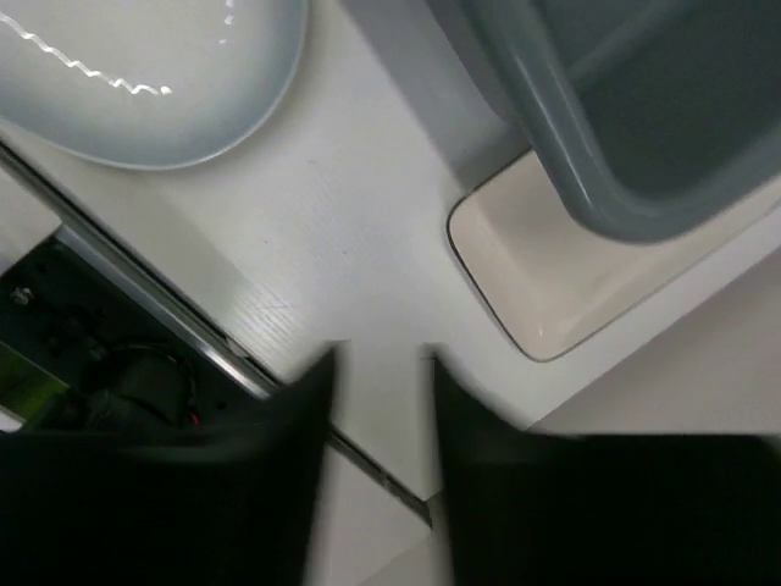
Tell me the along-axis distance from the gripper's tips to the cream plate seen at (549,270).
16.5 centimetres in the pointing direction.
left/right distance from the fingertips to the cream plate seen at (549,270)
Probably 11.7 centimetres right.
